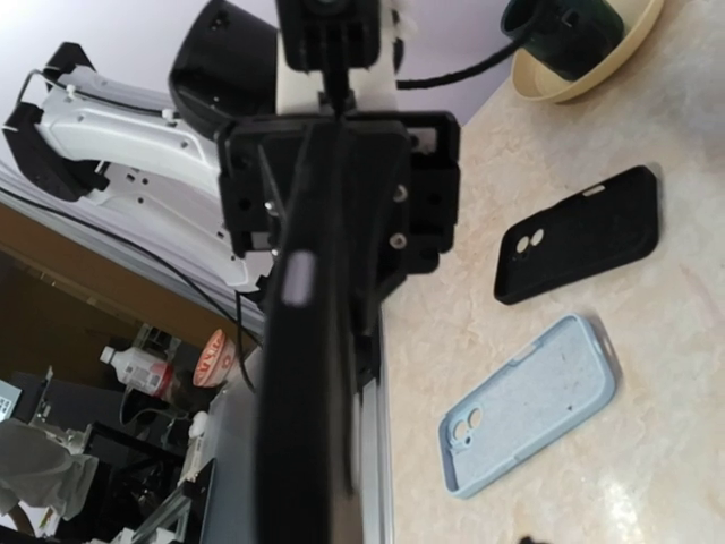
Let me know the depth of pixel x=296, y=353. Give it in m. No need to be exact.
0.09 m

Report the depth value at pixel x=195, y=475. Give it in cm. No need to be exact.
94 cm

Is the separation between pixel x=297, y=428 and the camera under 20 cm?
yes

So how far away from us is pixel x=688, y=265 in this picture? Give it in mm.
327 mm

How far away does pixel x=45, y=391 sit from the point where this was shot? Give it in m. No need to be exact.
3.27 m

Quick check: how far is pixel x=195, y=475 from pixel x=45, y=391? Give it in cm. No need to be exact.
288 cm

